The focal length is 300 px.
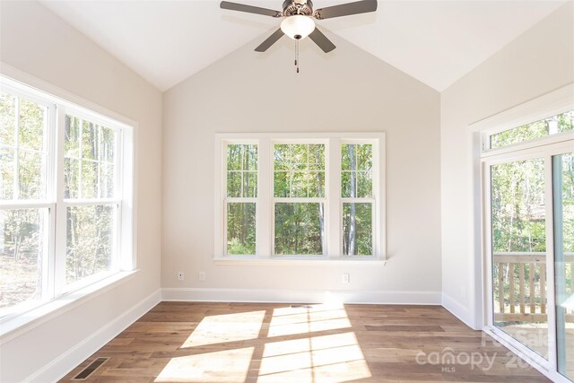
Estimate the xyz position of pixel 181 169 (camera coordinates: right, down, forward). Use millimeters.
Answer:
(-1394, -297, 3936)

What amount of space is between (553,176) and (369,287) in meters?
2.30

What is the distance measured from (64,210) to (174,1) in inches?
80.8

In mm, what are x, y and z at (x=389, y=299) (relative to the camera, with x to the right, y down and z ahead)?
(1316, 1379, 3812)

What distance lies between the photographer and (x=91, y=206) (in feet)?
9.30

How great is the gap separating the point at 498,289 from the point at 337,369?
1821mm

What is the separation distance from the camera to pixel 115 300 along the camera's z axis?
297 centimetres

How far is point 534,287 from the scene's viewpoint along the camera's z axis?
96.7 inches

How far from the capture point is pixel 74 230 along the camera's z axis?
261cm

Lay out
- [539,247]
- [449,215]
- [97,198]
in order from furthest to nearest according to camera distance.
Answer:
[449,215], [97,198], [539,247]

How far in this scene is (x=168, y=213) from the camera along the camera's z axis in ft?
12.9

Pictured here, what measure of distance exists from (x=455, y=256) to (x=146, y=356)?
3366 mm

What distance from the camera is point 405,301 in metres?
3.81

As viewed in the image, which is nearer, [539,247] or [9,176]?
[9,176]

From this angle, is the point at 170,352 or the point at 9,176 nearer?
the point at 9,176

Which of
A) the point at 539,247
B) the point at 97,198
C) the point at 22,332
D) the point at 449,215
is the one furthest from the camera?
the point at 449,215

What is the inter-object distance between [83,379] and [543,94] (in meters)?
4.03

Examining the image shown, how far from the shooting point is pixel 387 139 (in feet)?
12.6

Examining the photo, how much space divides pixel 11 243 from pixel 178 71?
2.57m

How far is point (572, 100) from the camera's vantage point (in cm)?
199

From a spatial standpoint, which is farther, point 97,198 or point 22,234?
point 97,198

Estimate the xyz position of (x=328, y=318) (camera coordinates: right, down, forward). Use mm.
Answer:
(468, 1429, 3338)

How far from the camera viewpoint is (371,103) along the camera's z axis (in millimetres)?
3857
